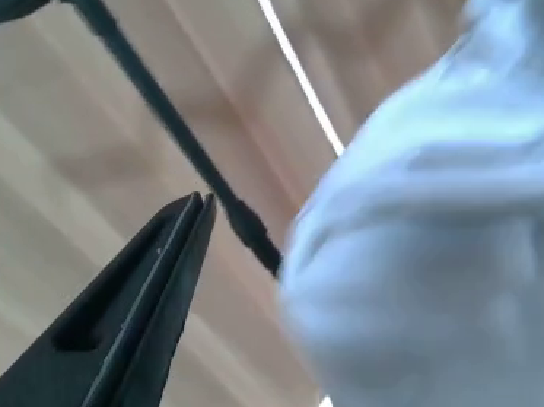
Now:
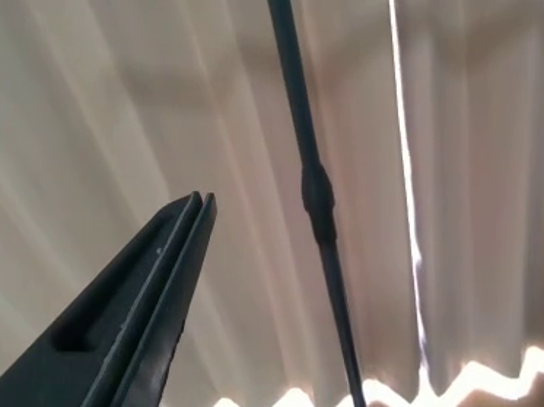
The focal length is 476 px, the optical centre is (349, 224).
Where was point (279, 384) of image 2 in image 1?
[312, 394]
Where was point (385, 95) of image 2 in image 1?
[303, 103]
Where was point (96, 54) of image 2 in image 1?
[28, 156]
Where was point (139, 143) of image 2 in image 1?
[97, 222]
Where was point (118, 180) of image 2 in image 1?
[92, 260]
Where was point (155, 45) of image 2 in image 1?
[77, 131]
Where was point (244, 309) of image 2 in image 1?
[253, 338]
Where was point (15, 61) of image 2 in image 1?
out of view
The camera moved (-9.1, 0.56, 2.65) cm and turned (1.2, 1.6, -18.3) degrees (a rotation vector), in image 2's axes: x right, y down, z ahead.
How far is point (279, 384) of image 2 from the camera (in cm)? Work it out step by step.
Same point in image 1: (312, 394)
Lens distortion: small
Corrected for the turn = (312, 394) rotated by (-1.2, -1.6, 18.3) degrees = (245, 383)
Disparity in x = 245 - 279 = -34 px
Pixels from centre = 245 - 349 = -104 px
Depth = (focal length × move right - pixels from centre × move ahead) / disparity = (476 × (-9.1) - (-104) × 2.65) / (-34) = (-4331.6 - (-275.6)) / (-34) = -4056 / (-34) = 119.3 cm
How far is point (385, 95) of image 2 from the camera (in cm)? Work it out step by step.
Same point in image 1: (303, 103)
Lens distortion: small
Corrected for the turn = (303, 103) rotated by (-1.2, -1.6, 18.3) degrees = (329, 103)
Disparity in x = 329 - 385 = -56 px
Pixels from centre = 329 - 349 = -20 px
Depth = (focal length × move right - pixels from centre × move ahead) / disparity = (476 × (-9.1) - (-20) × 2.65) / (-56) = (-4331.6 - (-53)) / (-56) = -4278.6 / (-56) = 76.4 cm
